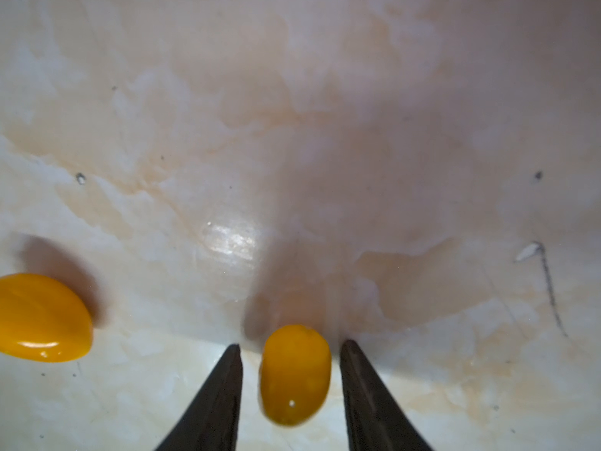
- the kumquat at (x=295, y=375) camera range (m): 0.08
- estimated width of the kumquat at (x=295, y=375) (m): 0.02
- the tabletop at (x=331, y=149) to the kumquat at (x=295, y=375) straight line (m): 0.06
